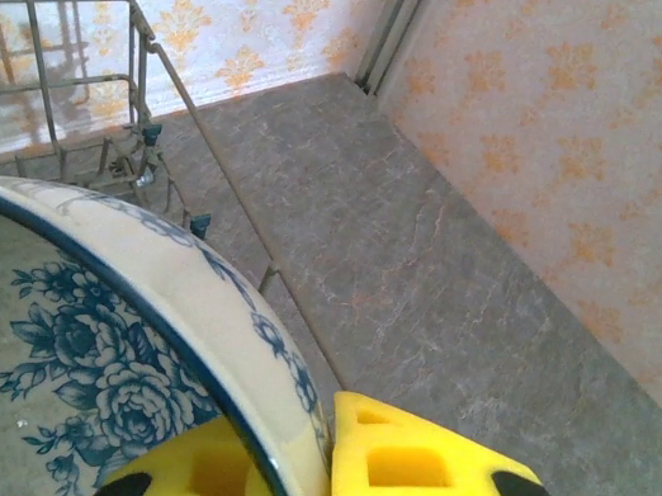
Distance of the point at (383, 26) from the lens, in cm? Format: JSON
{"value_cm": 59.5}
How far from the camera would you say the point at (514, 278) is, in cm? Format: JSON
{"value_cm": 52.4}
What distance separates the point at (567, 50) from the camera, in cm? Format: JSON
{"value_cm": 48.1}
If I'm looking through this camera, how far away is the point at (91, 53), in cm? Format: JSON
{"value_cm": 39.8}
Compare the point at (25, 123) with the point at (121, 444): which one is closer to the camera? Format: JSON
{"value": "point at (121, 444)"}
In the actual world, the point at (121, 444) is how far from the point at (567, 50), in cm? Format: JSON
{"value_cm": 51.9}
